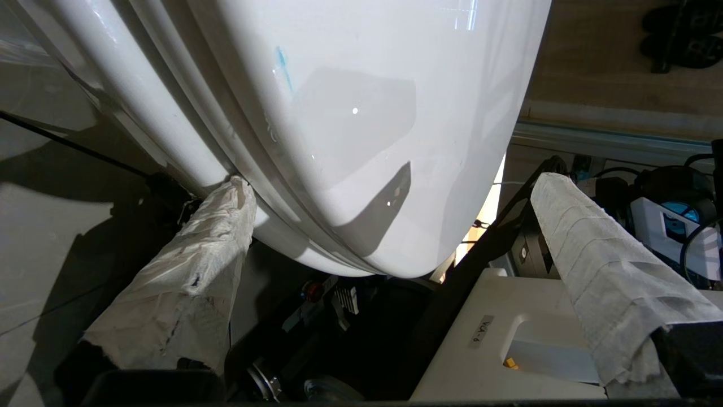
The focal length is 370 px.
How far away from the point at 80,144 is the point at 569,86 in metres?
1.415

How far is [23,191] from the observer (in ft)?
1.341

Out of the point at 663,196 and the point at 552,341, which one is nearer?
the point at 552,341

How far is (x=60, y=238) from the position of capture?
449mm

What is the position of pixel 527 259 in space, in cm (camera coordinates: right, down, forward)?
(20.6, 6.1, 44.7)

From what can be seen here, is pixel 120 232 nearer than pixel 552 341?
No

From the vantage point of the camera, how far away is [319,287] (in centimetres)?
47.1

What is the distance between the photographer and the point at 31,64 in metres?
0.393

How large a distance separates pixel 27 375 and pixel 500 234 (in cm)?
61.7

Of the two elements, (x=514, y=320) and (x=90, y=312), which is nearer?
(x=514, y=320)

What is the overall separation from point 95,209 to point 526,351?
53.0cm

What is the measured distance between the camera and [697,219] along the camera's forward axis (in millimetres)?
443

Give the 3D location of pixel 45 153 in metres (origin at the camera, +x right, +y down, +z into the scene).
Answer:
(-0.360, -0.065, 0.416)

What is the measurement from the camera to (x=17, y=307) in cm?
43.3

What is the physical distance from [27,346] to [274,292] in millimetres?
327

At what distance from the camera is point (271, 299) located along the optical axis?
0.410m

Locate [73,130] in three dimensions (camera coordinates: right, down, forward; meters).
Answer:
(-0.341, -0.095, 0.431)

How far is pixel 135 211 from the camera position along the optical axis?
0.513m

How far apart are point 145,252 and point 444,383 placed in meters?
0.463

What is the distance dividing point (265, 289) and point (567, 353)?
292mm

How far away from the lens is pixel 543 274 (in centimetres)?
48.2
